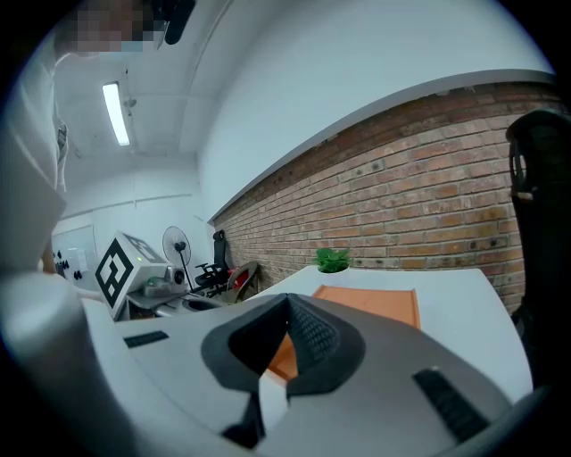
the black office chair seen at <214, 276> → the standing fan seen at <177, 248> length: 1.002 metres
